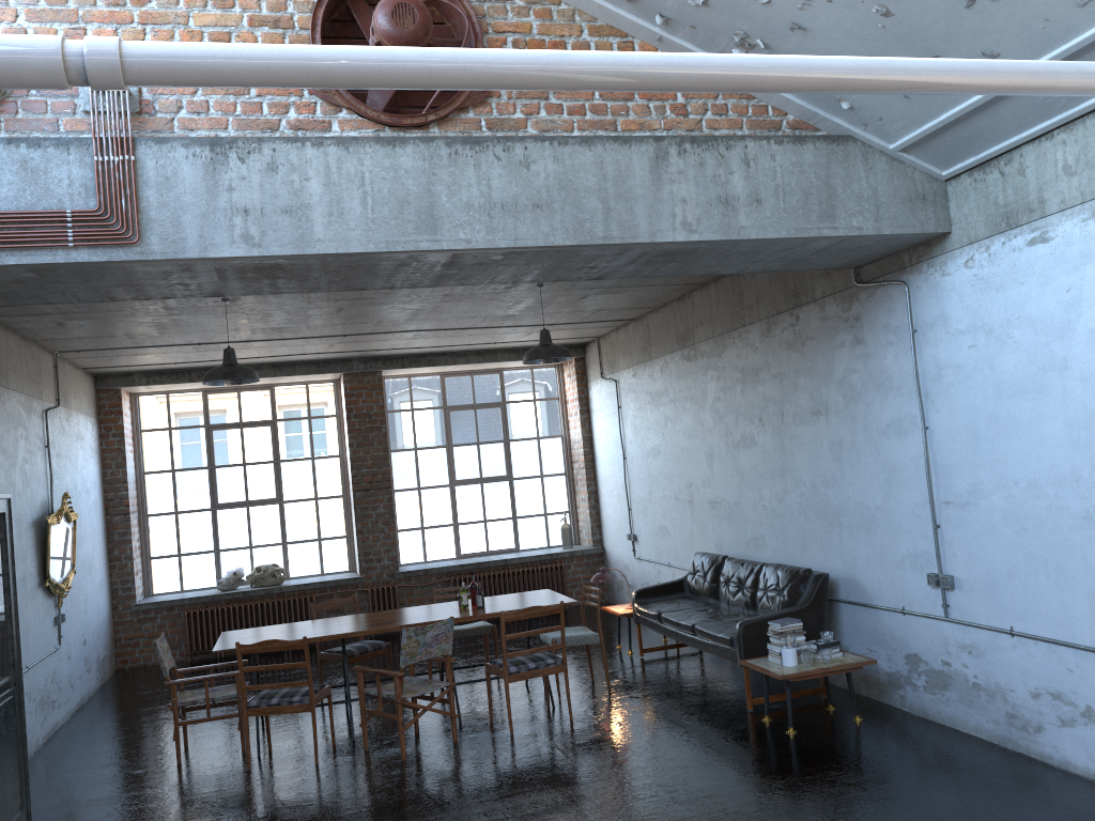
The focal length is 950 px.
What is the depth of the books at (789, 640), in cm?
736.5
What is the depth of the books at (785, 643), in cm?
735.9
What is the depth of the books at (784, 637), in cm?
736.0
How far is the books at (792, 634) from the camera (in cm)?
736.1
